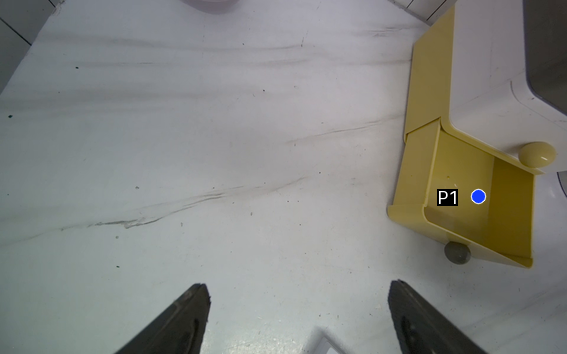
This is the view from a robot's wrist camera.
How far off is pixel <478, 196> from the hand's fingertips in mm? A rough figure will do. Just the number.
409

